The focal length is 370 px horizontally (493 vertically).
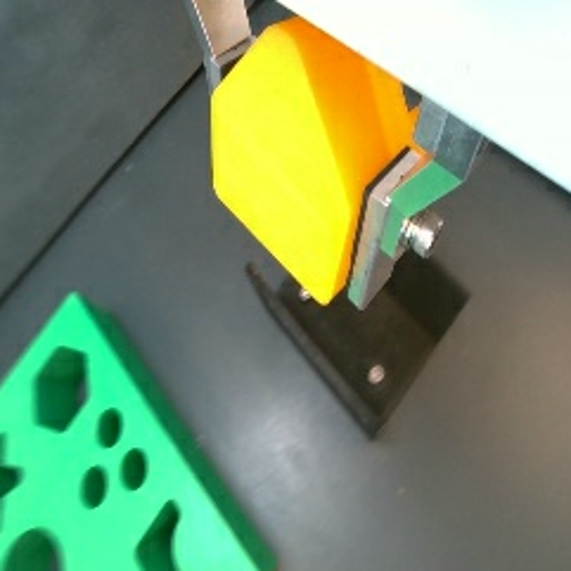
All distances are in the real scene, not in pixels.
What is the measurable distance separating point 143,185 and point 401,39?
1.179 ft

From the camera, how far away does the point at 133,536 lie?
0.248 metres

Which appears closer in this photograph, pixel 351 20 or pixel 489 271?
pixel 351 20

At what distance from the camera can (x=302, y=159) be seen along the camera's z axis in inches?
4.67

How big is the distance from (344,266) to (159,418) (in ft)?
0.659

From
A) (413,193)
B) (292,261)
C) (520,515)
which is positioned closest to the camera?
(413,193)

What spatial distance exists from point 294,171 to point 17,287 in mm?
383

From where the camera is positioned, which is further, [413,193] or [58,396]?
[58,396]

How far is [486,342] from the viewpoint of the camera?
11.53 inches

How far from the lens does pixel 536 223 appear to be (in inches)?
12.23

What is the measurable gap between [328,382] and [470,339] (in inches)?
4.63

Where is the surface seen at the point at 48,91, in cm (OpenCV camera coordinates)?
(-23.0, -14.2, 35.2)

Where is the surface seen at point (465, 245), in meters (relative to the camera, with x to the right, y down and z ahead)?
(0.151, -0.025, 0.315)

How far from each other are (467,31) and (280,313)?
0.208m

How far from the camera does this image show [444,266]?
0.314 metres

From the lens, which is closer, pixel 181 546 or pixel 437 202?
pixel 181 546

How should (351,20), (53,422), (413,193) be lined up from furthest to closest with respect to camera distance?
(53,422)
(413,193)
(351,20)

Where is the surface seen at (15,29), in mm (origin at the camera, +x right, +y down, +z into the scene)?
(-248, -176, 332)

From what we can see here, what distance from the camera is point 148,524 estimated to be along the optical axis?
0.249 m

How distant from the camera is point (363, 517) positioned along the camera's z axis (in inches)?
10.81

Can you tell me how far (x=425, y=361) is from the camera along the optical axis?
0.290m

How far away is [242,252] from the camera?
346 millimetres

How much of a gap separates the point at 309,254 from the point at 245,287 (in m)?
0.211
